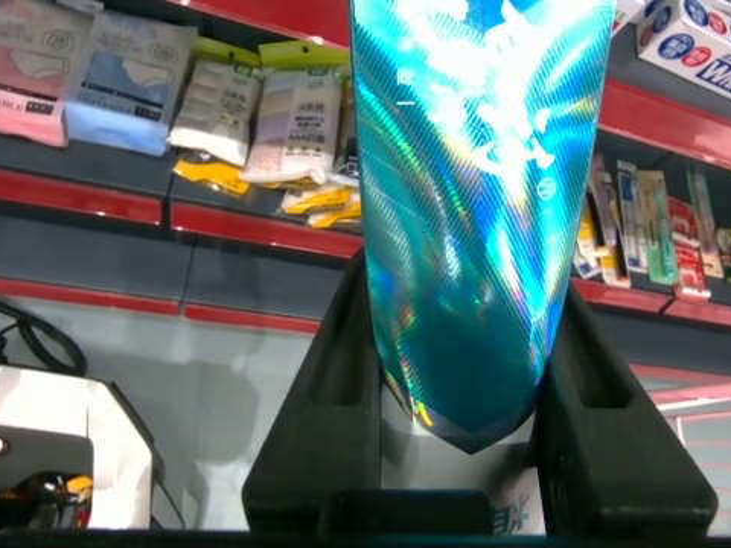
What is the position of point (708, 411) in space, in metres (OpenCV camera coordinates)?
(1.044, 0.421, 1.440)

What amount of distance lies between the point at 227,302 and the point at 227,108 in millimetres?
482

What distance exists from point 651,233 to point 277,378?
2.798 ft

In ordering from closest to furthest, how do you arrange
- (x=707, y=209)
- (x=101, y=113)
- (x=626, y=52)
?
1. (x=626, y=52)
2. (x=101, y=113)
3. (x=707, y=209)

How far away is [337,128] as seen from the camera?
28.22 inches

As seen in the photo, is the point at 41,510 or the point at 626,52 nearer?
the point at 626,52

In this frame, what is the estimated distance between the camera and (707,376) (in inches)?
52.61

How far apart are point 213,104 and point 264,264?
462mm

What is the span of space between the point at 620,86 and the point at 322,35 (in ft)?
0.80

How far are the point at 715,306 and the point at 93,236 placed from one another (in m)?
1.25

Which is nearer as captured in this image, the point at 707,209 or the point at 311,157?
the point at 311,157

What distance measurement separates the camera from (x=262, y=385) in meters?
1.16

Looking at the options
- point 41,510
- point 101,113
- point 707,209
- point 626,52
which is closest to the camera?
point 626,52

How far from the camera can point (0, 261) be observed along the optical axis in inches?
39.98

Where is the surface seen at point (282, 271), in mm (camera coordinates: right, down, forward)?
(-188, -2, 1134)

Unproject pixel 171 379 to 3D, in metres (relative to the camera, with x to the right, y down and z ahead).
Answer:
(-0.425, 0.234, 1.124)

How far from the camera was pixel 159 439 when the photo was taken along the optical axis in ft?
3.58

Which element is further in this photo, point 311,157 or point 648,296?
point 648,296

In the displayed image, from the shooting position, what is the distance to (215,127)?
0.71 m

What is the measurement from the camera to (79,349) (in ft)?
3.56

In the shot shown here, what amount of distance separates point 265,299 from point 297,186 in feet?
1.48

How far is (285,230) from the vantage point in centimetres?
74.6

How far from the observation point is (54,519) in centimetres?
83.2
